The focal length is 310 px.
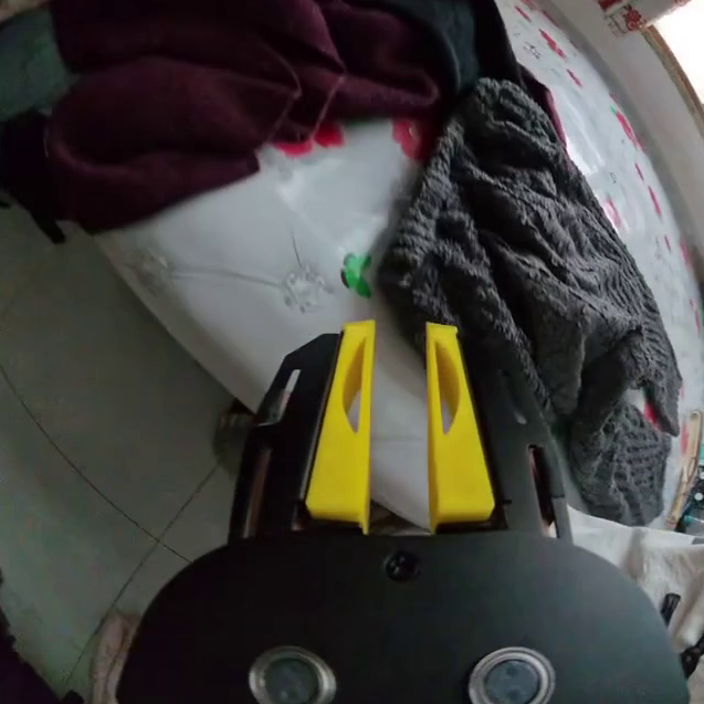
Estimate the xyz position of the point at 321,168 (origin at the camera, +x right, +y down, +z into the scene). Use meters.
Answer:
(-0.035, -0.169, 0.261)

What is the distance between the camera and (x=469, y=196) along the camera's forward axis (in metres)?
0.310

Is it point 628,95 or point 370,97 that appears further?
point 628,95

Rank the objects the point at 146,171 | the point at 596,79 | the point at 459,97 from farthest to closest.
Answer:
the point at 596,79 > the point at 459,97 > the point at 146,171

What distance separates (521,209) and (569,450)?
11.96 inches

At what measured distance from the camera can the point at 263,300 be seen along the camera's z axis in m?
0.235

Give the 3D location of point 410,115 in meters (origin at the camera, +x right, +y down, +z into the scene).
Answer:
(0.059, -0.282, 0.302)

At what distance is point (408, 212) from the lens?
27.3 centimetres

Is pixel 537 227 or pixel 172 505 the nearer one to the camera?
pixel 537 227

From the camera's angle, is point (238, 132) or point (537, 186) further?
point (537, 186)

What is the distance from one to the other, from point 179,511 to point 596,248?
4.387ft

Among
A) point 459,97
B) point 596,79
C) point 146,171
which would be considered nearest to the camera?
point 146,171

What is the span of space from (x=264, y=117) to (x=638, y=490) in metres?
0.865

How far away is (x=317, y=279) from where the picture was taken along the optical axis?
0.250 m

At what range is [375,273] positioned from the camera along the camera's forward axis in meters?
0.271

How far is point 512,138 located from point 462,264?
21.9 centimetres

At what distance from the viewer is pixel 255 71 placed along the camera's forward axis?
177 millimetres

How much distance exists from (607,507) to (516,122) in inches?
23.27

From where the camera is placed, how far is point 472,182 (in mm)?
303

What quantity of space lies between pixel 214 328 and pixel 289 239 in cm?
9.2

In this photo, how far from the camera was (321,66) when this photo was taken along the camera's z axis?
0.640 feet

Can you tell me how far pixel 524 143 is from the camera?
11.86 inches

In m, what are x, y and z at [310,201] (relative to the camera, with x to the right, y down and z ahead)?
(-0.040, -0.129, 0.254)
